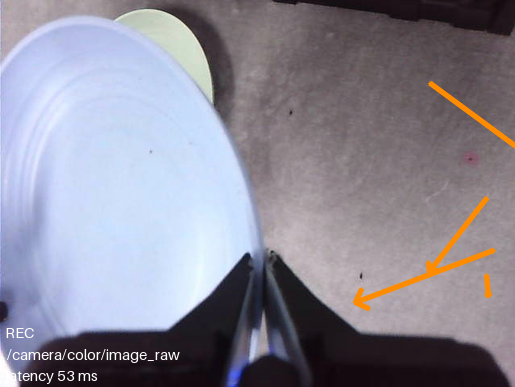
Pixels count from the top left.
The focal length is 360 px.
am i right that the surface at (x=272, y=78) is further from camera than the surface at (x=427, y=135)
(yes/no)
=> Yes.
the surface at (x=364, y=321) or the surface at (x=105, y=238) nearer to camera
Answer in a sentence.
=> The surface at (x=105, y=238) sits closer.
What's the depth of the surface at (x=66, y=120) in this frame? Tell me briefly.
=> 19 cm.
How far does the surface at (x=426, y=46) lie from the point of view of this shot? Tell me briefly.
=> Somewhere near 30 cm.
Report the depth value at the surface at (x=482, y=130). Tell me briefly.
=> 28 cm from the camera.
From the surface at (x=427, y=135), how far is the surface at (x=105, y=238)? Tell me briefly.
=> 26 cm
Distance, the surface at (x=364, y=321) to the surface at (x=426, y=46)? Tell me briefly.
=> Roughly 24 cm in a straight line.
